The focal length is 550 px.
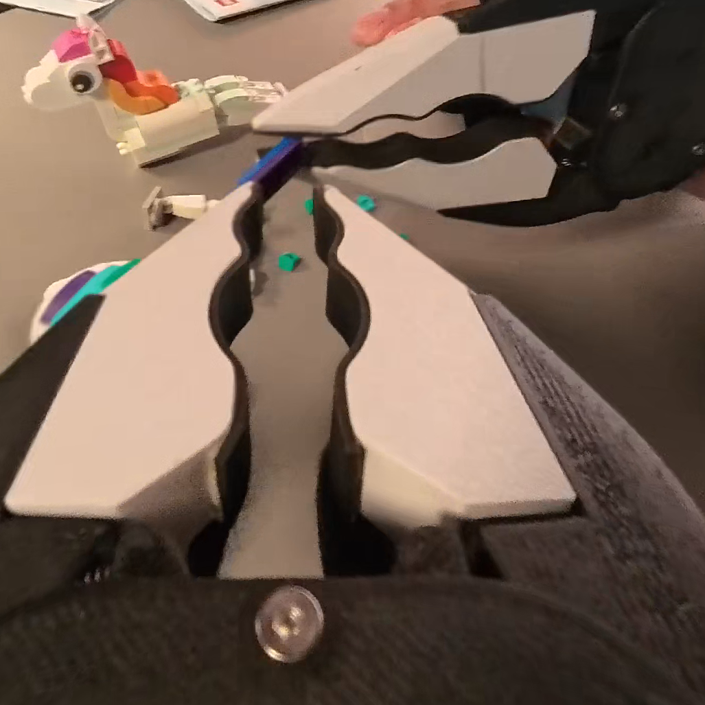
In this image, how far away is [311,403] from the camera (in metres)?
0.223

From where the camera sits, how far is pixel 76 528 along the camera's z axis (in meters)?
0.064

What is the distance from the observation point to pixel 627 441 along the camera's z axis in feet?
0.260

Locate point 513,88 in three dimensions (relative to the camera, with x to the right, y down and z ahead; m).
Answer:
(0.048, -0.082, 0.160)

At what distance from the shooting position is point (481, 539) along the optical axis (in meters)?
0.068

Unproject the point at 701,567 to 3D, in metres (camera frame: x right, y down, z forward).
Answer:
(0.036, 0.021, 0.068)

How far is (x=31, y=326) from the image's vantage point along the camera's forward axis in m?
0.230

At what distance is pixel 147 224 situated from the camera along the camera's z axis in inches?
10.40

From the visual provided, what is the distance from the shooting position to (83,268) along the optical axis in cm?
24.7

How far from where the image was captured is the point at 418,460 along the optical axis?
74mm

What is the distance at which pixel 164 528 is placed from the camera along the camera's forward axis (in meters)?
0.068

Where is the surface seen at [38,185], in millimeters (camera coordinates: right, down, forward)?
(-174, -93, 274)
